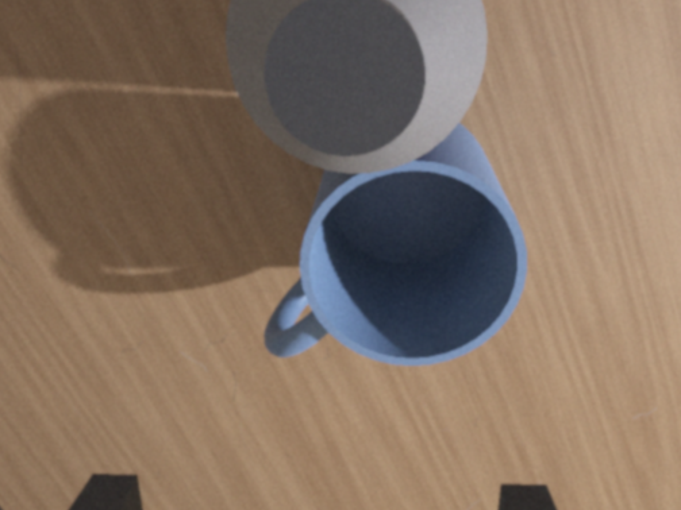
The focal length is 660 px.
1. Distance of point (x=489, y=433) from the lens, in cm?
33.2 centimetres
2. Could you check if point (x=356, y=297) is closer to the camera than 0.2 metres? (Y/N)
N
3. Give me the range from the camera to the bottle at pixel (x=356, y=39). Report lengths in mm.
119 millimetres
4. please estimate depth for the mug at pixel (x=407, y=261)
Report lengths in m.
0.291 metres
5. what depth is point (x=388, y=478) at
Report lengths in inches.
13.7 inches
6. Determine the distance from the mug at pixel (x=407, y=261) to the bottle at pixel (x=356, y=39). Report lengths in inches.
7.1 inches
